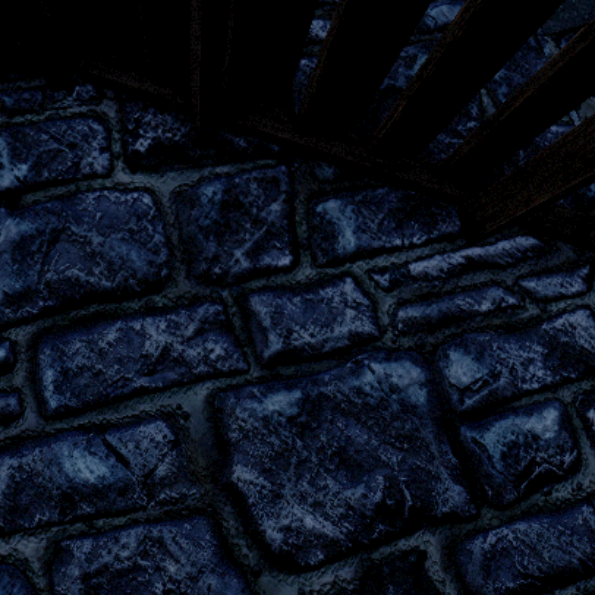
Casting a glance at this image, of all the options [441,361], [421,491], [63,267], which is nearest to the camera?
[63,267]

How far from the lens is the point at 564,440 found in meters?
2.47

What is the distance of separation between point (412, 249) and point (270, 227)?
0.75 metres

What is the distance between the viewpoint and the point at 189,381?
6.96 feet

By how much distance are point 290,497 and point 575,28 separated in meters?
3.21

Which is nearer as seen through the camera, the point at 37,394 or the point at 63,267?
the point at 37,394

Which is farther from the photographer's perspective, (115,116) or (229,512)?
(115,116)

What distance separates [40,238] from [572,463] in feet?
9.07

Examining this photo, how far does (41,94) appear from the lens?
87.8 inches

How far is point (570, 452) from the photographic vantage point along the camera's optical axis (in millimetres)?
2459

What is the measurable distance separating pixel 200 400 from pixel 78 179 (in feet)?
4.02

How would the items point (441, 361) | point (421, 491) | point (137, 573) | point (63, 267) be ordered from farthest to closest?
point (441, 361) > point (421, 491) > point (63, 267) > point (137, 573)

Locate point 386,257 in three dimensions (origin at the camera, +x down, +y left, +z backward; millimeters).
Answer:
(-214, -440, -2458)

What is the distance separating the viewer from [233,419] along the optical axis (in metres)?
2.13

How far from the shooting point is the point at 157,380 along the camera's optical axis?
6.86ft

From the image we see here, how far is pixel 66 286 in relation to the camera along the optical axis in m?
2.08

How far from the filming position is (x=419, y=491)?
2.26 m

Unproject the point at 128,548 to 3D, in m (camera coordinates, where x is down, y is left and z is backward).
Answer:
(1.04, 0.71, -1.94)

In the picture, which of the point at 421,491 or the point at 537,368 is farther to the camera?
the point at 537,368

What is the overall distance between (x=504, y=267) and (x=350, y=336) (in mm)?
938

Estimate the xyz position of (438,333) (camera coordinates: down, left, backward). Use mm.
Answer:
(172, -689, -2437)

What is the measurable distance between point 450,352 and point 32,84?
251 centimetres

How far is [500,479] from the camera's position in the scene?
2.35 metres
